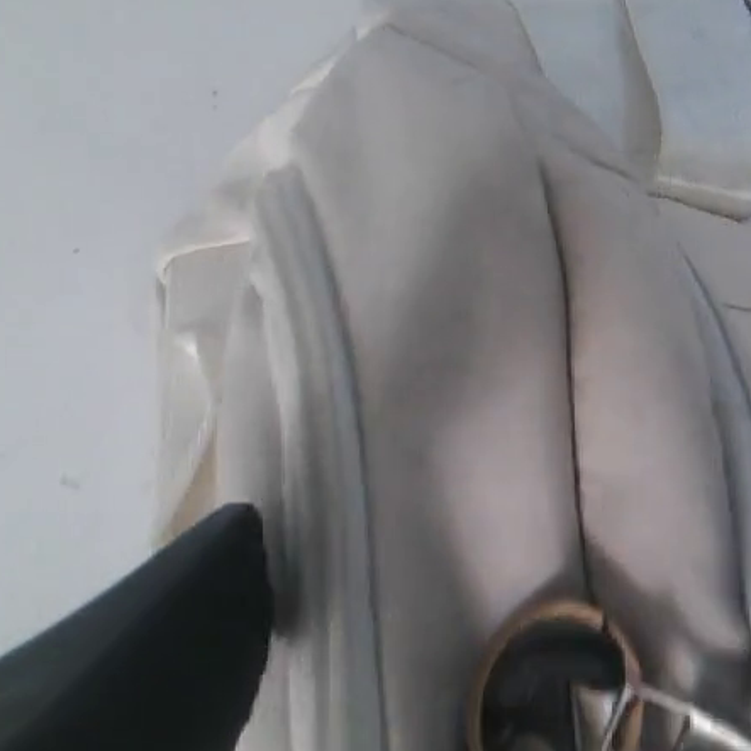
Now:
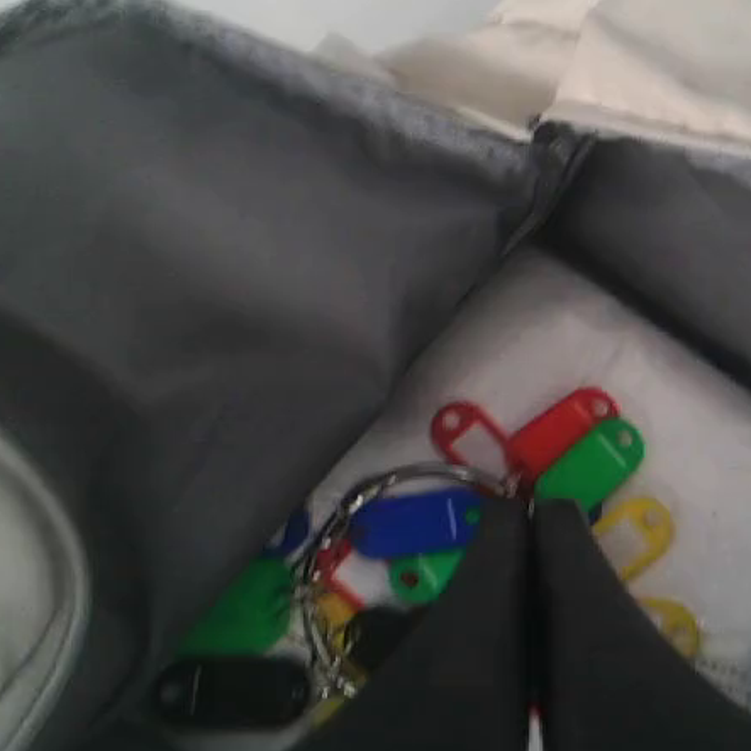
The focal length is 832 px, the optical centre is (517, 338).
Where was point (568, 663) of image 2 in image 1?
on the gripper
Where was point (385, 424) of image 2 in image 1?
out of view
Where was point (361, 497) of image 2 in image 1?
out of view
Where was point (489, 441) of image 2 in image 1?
out of view
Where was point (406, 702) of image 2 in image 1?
on the gripper
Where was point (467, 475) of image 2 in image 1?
out of view
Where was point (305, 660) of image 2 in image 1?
out of view
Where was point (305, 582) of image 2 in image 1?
out of view
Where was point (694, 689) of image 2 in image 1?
on the gripper
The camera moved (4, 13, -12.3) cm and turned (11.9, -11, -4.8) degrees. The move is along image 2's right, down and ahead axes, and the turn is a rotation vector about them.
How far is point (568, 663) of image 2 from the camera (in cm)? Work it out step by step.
Same point in image 1: it moves with the camera, so can't triangulate
Depth: about 7.7 cm
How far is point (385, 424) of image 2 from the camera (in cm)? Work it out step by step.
Same point in image 1: out of view, so can't triangulate
Depth: about 30.8 cm
